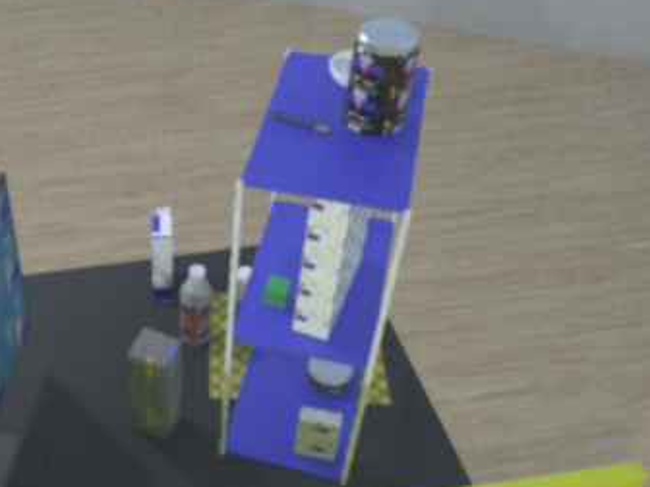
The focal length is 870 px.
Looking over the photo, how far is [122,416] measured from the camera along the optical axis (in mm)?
1592

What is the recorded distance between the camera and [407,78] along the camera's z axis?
1.203m

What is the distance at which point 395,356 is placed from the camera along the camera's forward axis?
1.793m

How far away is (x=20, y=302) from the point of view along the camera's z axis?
1.512 metres

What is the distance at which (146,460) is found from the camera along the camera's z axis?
5.020 feet

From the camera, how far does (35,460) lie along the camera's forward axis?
1482 mm

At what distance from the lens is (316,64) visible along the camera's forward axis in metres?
1.385

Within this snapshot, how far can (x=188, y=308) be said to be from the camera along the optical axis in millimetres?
1675

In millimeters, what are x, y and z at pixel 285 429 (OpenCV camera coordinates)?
(-74, 340, 1615)

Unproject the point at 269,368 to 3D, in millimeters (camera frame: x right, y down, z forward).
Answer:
(-109, 243, 1717)

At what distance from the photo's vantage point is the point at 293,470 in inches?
61.47
